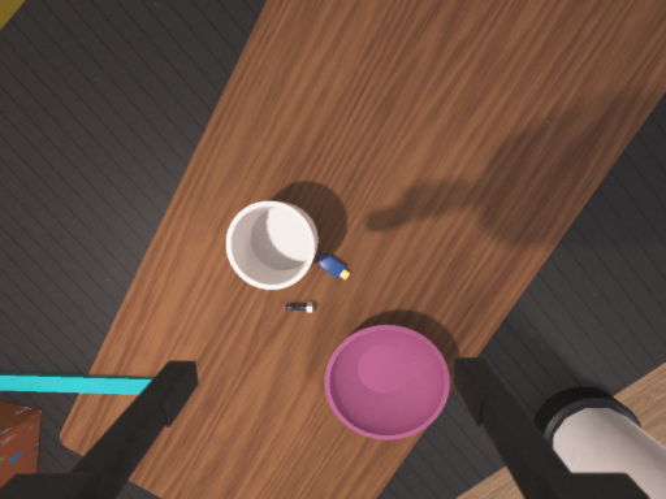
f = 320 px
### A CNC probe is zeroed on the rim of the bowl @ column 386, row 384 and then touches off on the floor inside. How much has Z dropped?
approx. 2.6 centimetres

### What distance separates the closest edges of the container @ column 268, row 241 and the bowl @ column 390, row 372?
approx. 7.0 centimetres

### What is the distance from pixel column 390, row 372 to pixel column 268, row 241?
approx. 17.5 centimetres

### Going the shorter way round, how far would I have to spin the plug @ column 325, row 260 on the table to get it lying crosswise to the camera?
approx. 35 degrees

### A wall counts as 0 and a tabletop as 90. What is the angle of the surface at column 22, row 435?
approx. 0 degrees

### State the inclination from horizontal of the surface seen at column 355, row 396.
approx. 37 degrees

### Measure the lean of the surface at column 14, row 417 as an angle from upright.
approx. 0 degrees

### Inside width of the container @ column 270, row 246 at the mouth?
approx. 6.3 centimetres

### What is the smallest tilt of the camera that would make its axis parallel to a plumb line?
approx. 9 degrees

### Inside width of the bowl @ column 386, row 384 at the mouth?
approx. 10.3 centimetres

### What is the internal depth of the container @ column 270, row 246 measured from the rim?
approx. 4.7 centimetres

